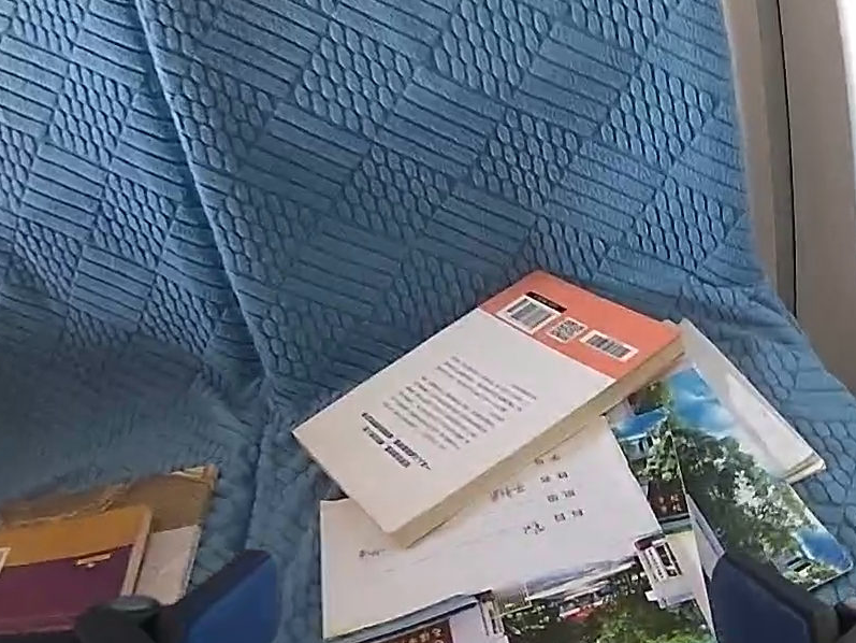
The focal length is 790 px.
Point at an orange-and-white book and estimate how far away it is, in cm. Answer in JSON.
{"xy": [547, 355], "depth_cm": 46.1}
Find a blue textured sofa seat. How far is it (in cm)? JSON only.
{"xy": [201, 59], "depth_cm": 41.5}
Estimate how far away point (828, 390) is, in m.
0.403
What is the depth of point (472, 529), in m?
0.381
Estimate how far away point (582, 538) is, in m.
0.360
